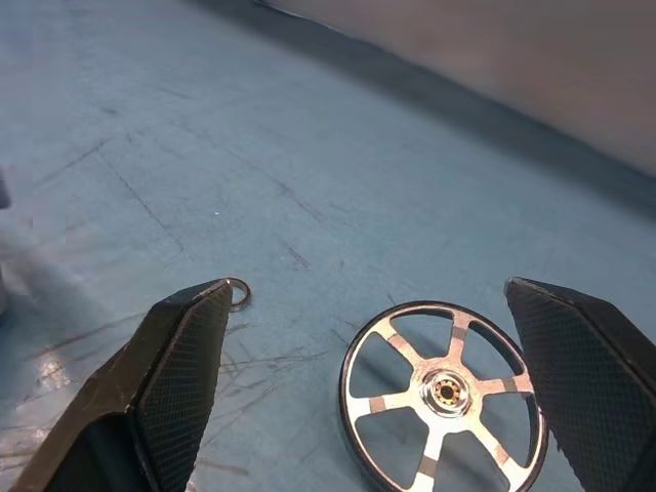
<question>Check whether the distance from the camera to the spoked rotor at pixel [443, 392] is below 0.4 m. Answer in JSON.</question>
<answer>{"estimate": true}</answer>
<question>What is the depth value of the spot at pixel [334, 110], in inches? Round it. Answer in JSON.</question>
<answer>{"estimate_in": 16}</answer>
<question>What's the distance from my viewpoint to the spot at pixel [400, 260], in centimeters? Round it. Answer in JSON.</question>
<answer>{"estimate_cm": 26}</answer>
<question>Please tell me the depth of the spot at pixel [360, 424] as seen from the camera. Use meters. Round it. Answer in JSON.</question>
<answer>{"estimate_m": 0.17}</answer>
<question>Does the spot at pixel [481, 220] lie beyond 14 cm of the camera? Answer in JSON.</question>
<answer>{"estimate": true}</answer>
